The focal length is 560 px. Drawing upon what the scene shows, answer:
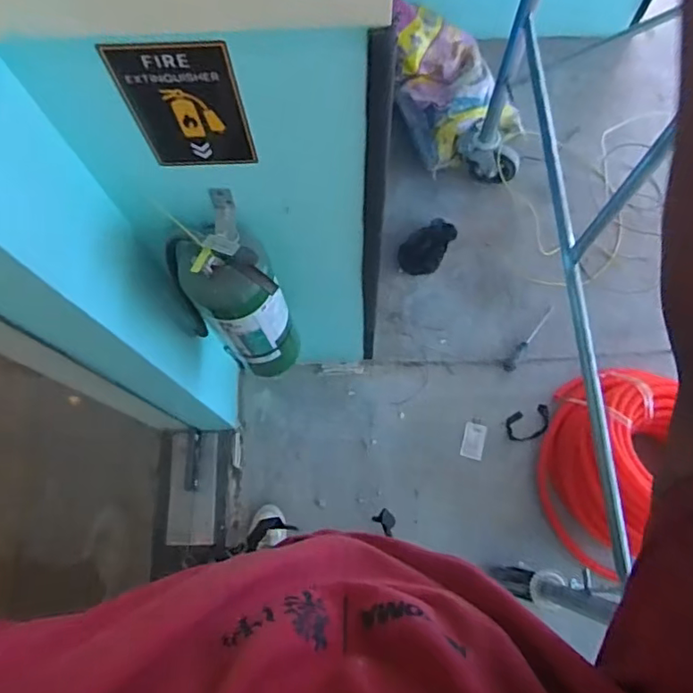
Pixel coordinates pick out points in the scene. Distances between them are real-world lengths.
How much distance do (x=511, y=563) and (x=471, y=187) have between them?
1.043 metres

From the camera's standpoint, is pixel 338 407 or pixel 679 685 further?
pixel 338 407

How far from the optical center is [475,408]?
1.496 meters

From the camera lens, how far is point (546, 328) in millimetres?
1549

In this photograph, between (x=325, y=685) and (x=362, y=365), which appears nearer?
(x=325, y=685)

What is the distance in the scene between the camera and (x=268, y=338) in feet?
3.195

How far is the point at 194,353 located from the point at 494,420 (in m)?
0.803

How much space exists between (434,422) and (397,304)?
1.183 feet

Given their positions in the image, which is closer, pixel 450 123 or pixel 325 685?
pixel 325 685

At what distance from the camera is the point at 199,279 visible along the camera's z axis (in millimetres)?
814

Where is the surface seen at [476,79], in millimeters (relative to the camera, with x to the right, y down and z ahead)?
(382, -786, 1645)

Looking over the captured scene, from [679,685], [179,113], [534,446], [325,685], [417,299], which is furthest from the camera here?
[417,299]

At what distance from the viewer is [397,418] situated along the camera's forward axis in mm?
1502

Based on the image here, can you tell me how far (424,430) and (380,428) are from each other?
116 millimetres

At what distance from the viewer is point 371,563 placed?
1.224 ft

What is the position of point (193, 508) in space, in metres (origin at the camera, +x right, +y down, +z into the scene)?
(-0.389, 0.412, 1.423)

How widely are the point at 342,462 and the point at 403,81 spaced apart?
111.3 centimetres

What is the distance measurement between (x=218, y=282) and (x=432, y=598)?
1.929ft

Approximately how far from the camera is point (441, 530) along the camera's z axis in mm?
1396

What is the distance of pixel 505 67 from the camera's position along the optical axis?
4.345 feet

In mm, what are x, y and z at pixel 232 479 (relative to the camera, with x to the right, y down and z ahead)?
(-297, 346, 1460)

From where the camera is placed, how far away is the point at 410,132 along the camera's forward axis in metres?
1.653

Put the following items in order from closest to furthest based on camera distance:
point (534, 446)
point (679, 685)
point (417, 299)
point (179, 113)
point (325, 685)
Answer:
point (679, 685) → point (325, 685) → point (179, 113) → point (534, 446) → point (417, 299)
